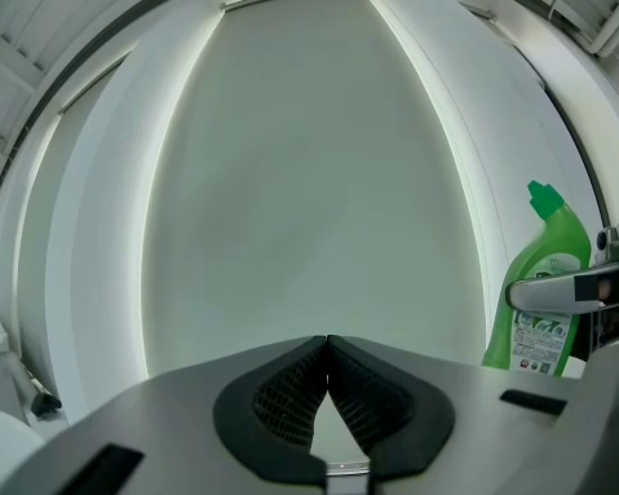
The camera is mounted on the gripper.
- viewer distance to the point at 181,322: 0.394 m.
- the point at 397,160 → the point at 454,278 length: 0.272 m.
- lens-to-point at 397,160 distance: 0.372 m.
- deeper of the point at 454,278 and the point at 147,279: The point at 147,279.
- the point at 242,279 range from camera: 0.385 m.
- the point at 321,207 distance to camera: 0.381 m.
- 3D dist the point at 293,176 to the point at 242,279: 0.240 m.
